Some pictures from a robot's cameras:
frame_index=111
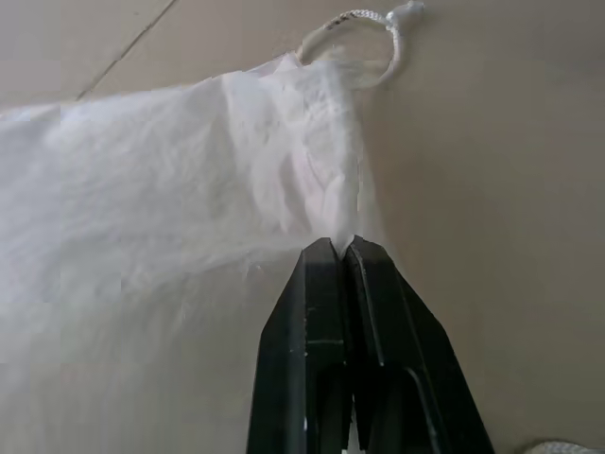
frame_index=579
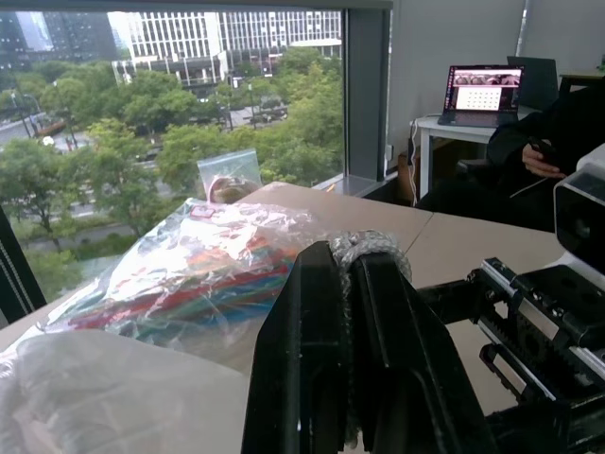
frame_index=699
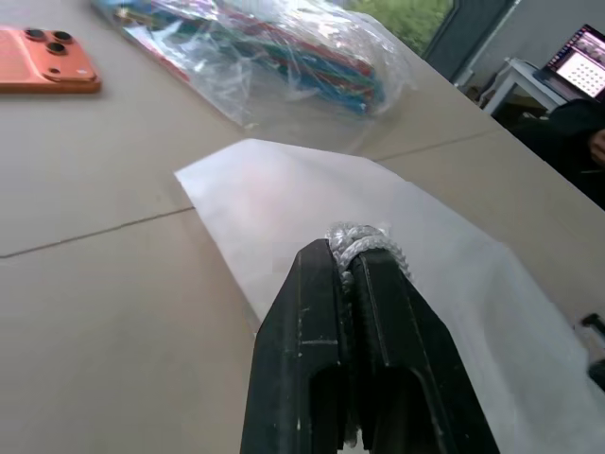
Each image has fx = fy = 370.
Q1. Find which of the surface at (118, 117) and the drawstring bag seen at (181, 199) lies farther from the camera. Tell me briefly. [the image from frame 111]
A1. The farther one is the surface at (118, 117).

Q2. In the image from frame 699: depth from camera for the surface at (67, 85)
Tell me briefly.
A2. About 304 millimeters from the camera.

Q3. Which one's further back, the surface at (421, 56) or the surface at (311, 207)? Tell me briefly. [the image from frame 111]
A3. The surface at (421, 56) lies farther out.

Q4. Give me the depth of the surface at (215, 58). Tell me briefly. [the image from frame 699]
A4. Estimated at 375 millimeters.

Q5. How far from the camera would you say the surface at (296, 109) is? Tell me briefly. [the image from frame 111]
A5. About 142 millimeters from the camera.

